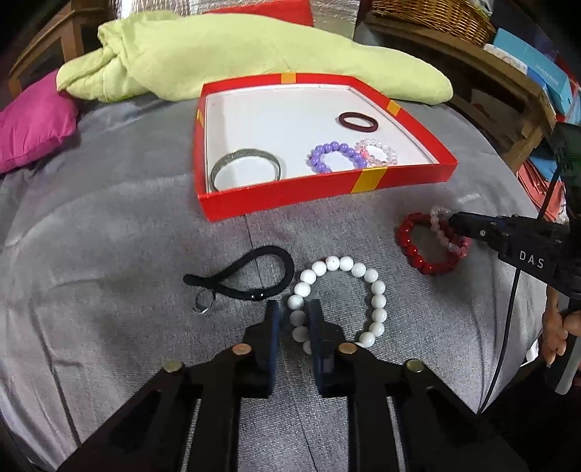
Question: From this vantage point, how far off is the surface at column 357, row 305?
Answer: 0.135m

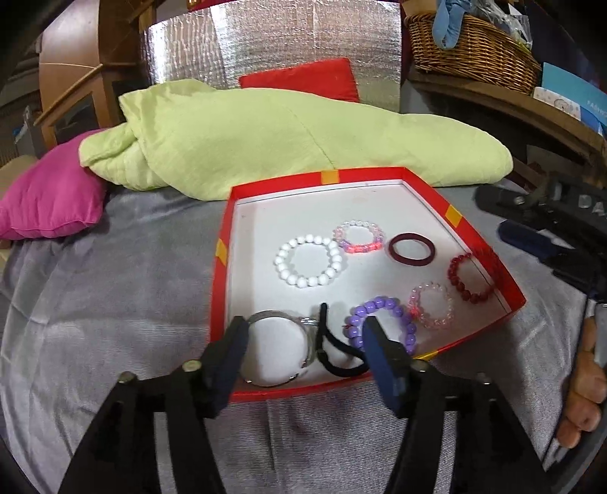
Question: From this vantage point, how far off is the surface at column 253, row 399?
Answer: 0.135m

